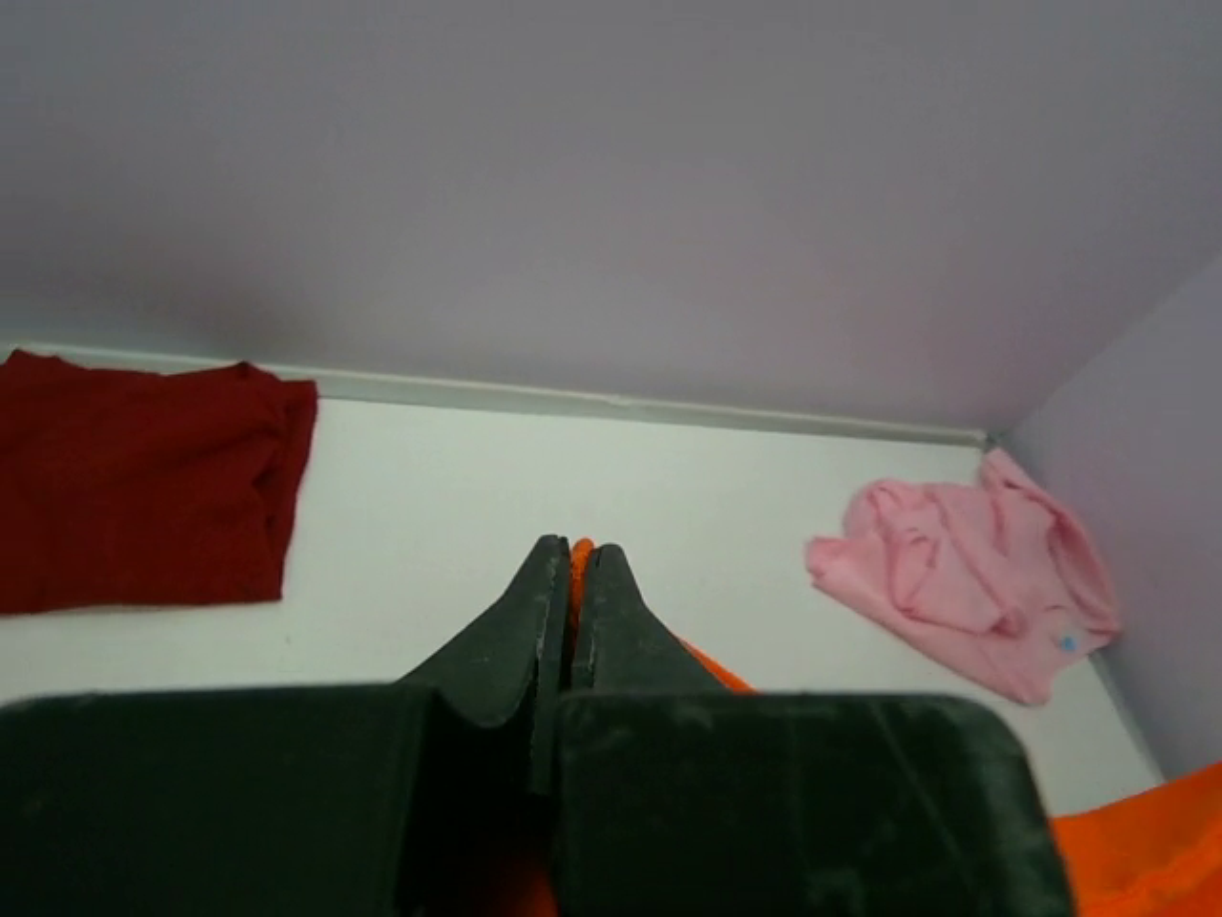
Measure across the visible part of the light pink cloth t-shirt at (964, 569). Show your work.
Physical size ≈ 27.4 cm
Opposite edges: (873, 484), (1065, 664)
Apparent size = √((1065 - 873)² + (664 - 484)²) = 263 px
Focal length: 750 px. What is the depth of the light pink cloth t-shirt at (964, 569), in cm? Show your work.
Distance = focal length · physical size / apparent size = 750 · 27.4 / 263 = 78.1 cm
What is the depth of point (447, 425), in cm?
72.2
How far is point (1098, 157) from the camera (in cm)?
64.0
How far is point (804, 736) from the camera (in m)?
0.03
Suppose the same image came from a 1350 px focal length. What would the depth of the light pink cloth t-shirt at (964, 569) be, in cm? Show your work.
Distance = focal length · physical size / apparent size = 1350 · 27.4 / 263 = 140.6 cm
